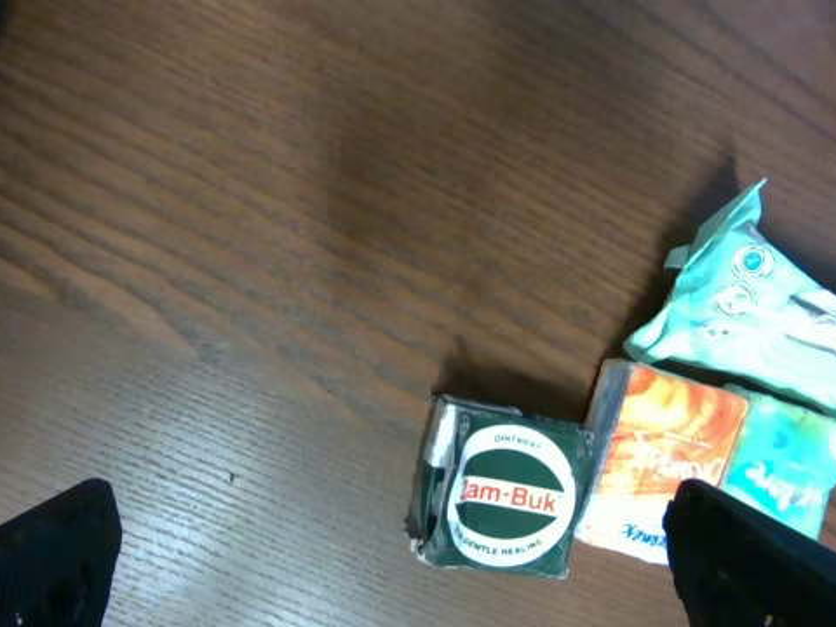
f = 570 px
lateral move to align with the small teal packet at pixel (x=795, y=444) ... Right: 160 mm.
forward gap from the jaw tips along the gripper's pointing direction to the pale green wipes packet at pixel (x=753, y=323) ... 119 mm.
hand lateral shift for the pale green wipes packet at pixel (x=753, y=323) ... Right: 139 mm.
the green Zam-Buk box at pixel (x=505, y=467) lateral offset from the jaws ... Right: 46 mm.
remaining gripper advance to the green Zam-Buk box ... 96 mm.
